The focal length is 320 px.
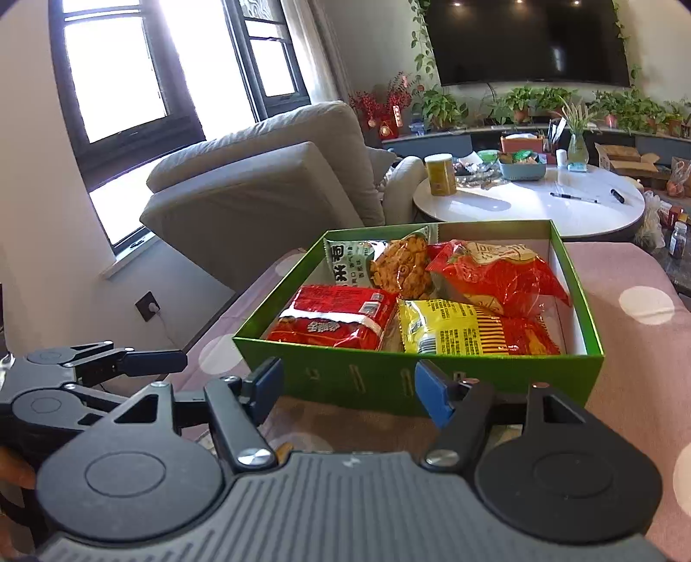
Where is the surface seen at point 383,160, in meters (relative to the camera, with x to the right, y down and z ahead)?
(0.095, -0.346, 0.827)

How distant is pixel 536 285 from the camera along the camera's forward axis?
0.777 ft

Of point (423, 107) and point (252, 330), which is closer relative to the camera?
point (252, 330)

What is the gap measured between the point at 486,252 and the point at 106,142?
128.0 centimetres

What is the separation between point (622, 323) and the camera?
0.732 feet

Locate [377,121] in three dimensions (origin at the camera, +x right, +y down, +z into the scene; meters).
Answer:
(0.216, -1.242, 2.169)

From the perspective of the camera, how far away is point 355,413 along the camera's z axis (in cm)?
24.5

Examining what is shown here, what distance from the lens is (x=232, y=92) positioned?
152.6 centimetres

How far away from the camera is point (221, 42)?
4.468 feet

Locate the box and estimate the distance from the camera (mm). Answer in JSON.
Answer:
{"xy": [518, 376], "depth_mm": 169}

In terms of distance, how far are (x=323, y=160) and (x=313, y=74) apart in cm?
185.5

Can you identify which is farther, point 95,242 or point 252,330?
point 95,242

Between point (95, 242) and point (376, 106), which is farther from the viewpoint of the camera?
point (376, 106)

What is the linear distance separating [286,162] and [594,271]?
0.490m

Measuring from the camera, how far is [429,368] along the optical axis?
116 mm

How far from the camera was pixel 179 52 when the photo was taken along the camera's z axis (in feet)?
3.489

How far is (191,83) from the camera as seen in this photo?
1.242 metres

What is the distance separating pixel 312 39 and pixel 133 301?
2043 mm
